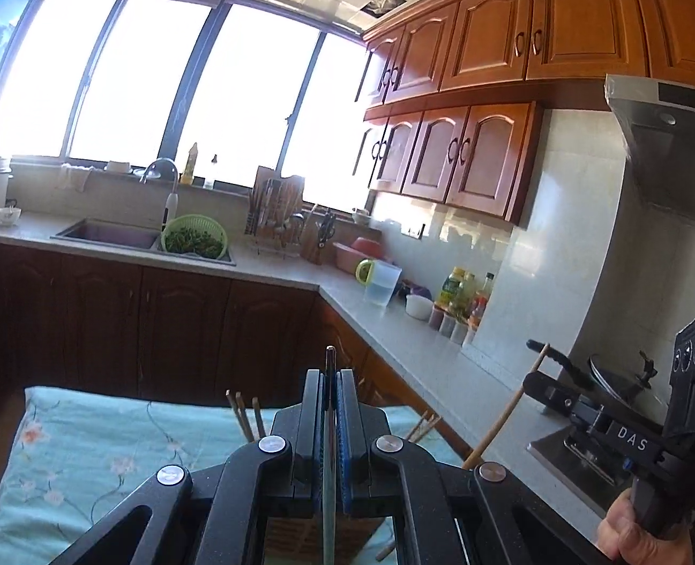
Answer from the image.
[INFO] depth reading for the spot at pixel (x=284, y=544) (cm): 27.8
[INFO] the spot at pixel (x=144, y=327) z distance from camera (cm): 109.9
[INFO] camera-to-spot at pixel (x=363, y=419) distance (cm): 9.2
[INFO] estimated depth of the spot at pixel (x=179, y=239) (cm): 129.9
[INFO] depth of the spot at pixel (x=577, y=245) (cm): 74.2
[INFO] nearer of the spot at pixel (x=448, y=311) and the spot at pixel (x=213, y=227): spot at pixel (x=448, y=311)
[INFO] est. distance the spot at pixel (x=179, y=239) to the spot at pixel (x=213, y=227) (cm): 18.0
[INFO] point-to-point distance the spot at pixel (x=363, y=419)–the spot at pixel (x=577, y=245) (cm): 91.6
